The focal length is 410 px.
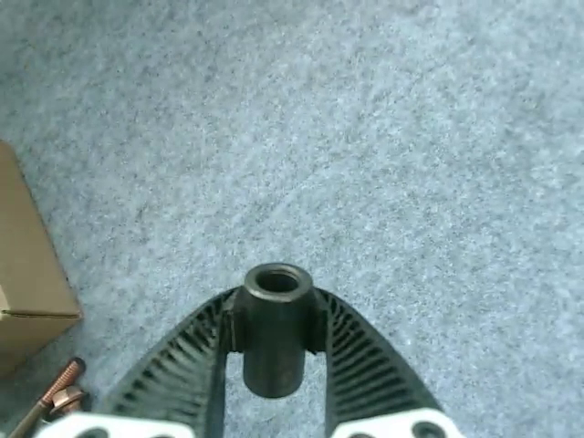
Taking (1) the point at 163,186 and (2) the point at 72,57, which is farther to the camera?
(2) the point at 72,57

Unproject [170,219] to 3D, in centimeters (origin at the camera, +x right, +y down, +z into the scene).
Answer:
(-8.2, 0.0, 25.4)

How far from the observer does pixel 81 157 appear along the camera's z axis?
283 mm

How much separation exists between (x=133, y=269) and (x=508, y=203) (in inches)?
8.48

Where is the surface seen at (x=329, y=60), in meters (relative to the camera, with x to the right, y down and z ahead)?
(0.017, -0.097, 0.252)

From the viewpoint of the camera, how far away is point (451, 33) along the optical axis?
236mm

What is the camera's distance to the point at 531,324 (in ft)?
0.63

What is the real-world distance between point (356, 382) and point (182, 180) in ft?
0.66

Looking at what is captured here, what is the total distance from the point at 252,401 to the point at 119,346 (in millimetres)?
88

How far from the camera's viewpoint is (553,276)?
19.5 centimetres

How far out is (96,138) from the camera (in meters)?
0.28

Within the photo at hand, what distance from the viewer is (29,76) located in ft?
1.03

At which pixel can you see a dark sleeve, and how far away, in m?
(272, 351), 0.108 m

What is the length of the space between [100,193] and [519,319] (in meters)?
0.26

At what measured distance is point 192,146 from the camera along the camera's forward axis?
262 mm

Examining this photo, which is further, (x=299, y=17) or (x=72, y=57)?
(x=72, y=57)

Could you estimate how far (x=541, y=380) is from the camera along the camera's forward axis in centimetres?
18.7
